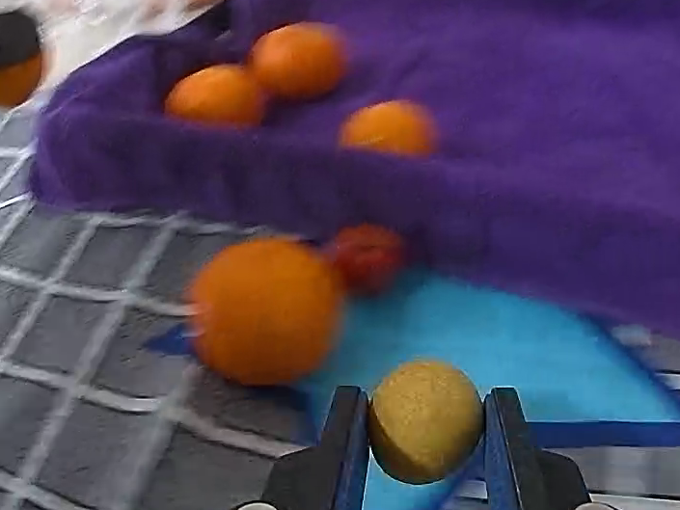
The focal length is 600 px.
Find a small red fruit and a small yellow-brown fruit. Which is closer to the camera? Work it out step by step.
Small red fruit: at (368, 255), depth ≈ 17.9 cm
Small yellow-brown fruit: at (424, 433), depth ≈ 10.6 cm
Depths: 10.6 < 17.9
Answer: small yellow-brown fruit
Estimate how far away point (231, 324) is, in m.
0.15
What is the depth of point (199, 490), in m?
0.14
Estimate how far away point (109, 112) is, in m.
0.21
